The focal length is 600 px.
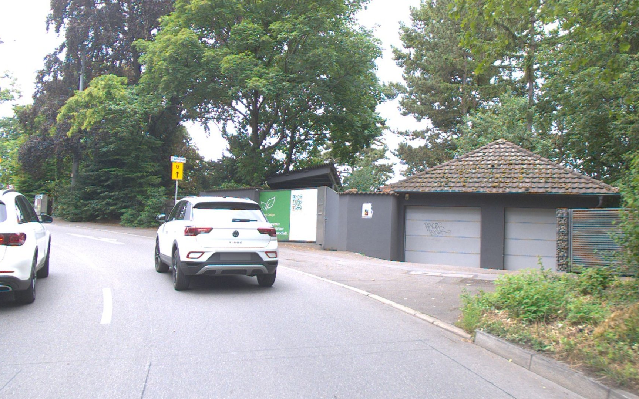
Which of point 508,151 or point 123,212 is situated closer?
point 508,151

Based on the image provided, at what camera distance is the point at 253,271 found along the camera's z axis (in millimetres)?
9571

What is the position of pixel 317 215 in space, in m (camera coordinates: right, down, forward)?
(-0.06, 0.58, 22.15)

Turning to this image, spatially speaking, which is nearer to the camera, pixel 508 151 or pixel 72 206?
pixel 508 151

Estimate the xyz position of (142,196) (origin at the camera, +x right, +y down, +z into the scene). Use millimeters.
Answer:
(-8873, -129, 30094)

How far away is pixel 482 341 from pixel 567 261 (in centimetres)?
1052

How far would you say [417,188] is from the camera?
1971 centimetres

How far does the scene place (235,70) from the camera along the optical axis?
21732mm

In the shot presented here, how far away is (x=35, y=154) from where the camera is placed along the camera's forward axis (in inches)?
1289

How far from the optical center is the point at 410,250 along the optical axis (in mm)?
20238

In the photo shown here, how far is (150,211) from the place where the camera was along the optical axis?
98.3ft

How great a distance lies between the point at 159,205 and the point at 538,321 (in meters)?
25.2

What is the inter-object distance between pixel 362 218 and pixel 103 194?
1671 cm

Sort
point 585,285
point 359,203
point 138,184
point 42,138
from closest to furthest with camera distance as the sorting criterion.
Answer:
point 585,285
point 359,203
point 138,184
point 42,138

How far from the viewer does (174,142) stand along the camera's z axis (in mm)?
37820

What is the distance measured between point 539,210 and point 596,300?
12079 millimetres

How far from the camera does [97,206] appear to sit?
31512 mm

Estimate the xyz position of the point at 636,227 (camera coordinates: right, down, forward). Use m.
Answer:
(3.68, 0.31, 6.87)

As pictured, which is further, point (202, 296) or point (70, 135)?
point (70, 135)

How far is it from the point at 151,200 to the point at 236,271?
70.4 ft

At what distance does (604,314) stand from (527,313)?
0.87 m

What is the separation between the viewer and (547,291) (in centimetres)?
733

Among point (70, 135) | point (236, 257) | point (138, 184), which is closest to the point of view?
point (236, 257)
